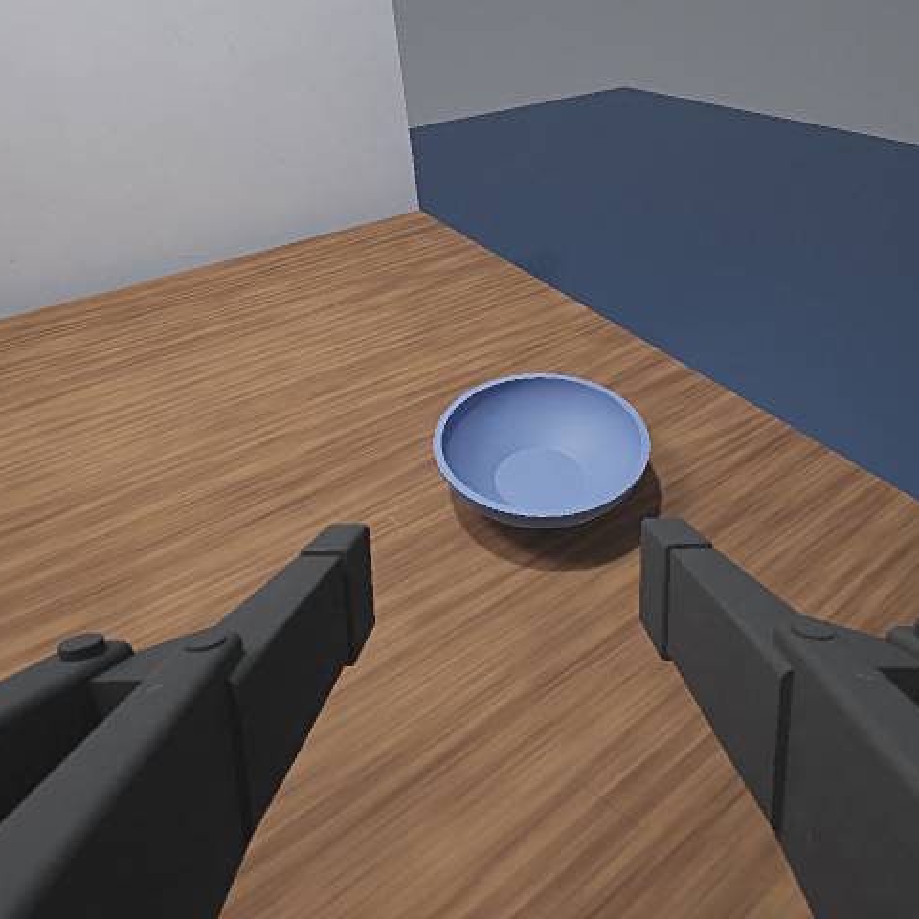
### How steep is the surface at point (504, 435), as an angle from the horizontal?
Approx. 36°

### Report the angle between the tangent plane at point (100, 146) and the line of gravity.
Approx. 0°

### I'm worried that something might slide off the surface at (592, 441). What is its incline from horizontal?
Approx. 39°

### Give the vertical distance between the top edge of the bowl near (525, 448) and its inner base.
Approx. 4cm

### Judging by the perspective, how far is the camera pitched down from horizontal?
Approx. 43°

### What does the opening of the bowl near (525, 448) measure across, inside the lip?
Approx. 12cm

